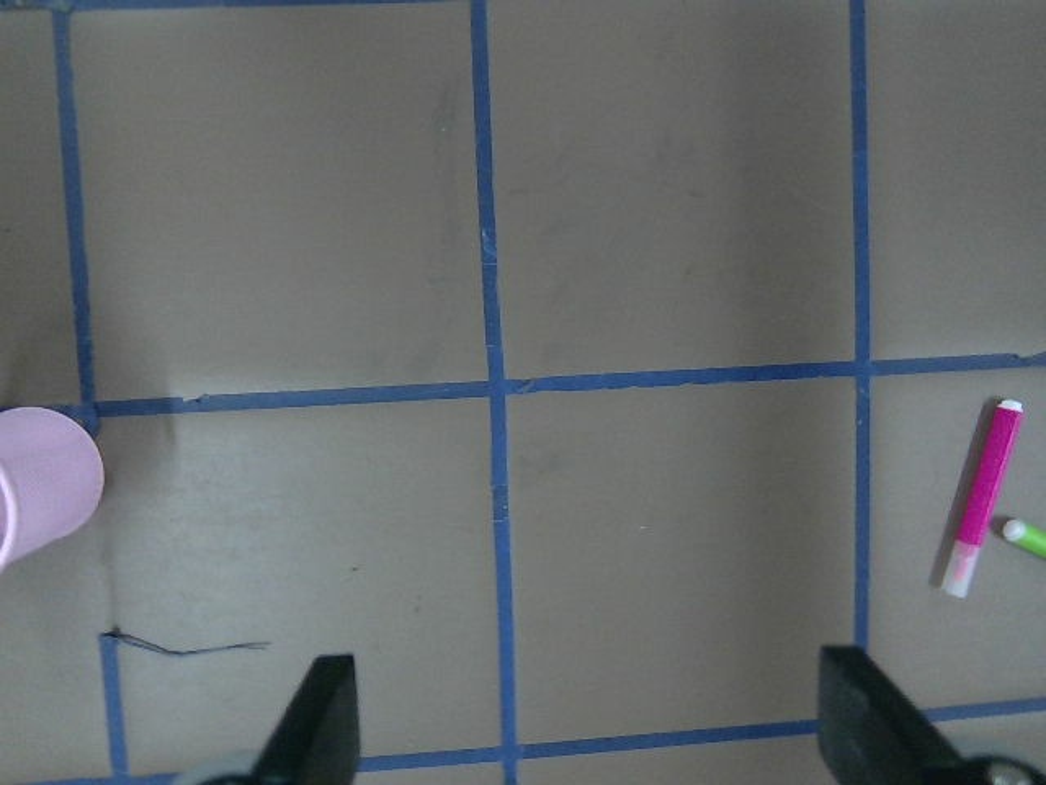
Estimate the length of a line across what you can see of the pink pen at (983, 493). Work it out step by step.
True size ≈ 12.9 cm
Opposite edges: (953, 594), (1012, 401)
Apparent size = sqrt((1012 - 953)^2 + (594 - 401)^2) = 202 px
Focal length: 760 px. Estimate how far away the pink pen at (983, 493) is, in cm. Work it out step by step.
Distance = focal length * true size / apparent size = 760 * 12.9 / 202 = 48.5 cm
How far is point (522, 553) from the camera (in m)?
0.475
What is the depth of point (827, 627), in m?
0.496
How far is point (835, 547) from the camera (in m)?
0.491
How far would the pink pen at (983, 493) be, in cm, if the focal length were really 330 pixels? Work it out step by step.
Distance = focal length * true size / apparent size = 330 * 12.9 / 202 = 21.1 cm
